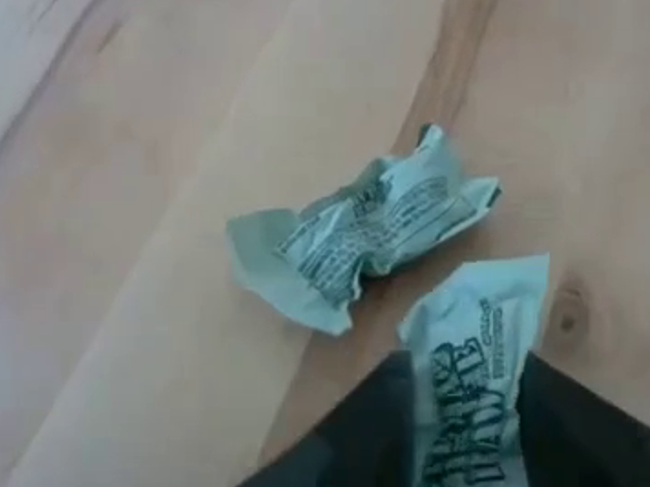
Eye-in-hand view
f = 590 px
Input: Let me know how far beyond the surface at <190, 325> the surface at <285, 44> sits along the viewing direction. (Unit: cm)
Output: 3cm
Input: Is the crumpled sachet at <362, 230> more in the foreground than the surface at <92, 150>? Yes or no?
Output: yes
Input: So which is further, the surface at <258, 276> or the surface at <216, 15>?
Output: the surface at <216, 15>
